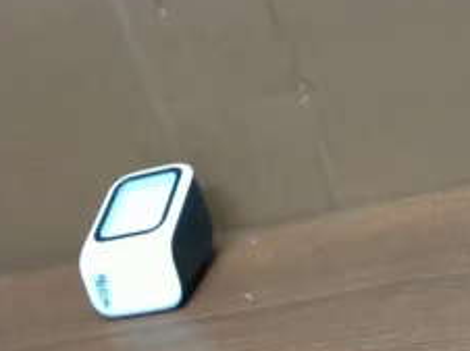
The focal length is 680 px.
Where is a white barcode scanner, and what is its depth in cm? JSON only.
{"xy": [144, 260], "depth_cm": 55.5}
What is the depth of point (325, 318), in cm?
49.2
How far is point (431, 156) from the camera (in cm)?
62.6
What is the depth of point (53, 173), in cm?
71.1
